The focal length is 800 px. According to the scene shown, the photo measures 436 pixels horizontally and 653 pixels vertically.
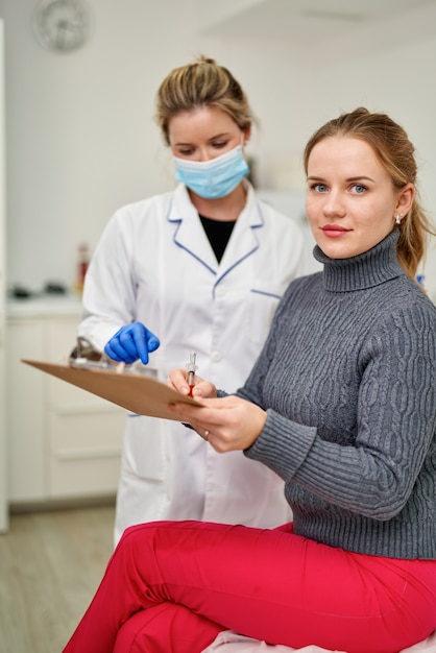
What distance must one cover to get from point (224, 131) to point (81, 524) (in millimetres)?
1995

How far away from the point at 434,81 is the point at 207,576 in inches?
90.8

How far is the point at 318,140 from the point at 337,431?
51 cm

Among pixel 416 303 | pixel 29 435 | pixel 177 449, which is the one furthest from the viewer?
pixel 29 435

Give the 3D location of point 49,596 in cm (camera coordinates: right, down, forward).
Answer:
(-54, 87, 257)

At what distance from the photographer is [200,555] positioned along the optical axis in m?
1.27

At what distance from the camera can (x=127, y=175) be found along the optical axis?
3.75 metres

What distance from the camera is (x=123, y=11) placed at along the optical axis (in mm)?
3633

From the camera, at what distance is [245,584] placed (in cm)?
123

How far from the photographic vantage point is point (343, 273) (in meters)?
1.40

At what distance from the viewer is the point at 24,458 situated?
10.9 feet

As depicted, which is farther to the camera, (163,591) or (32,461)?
(32,461)

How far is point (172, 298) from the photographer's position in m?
1.85

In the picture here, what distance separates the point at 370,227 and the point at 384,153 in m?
0.12

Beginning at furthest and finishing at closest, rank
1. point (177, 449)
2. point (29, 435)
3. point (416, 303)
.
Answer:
point (29, 435)
point (177, 449)
point (416, 303)

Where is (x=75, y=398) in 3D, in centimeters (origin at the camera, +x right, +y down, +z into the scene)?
(-60, 30, 334)

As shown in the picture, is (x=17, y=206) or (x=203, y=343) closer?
(x=203, y=343)

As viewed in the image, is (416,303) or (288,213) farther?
(288,213)

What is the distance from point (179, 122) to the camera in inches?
71.1

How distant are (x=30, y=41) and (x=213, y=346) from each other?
2259 mm

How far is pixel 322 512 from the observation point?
132 cm

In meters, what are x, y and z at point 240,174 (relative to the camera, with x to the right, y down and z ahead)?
(0.05, -0.36, 1.89)

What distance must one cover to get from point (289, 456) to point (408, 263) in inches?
20.5
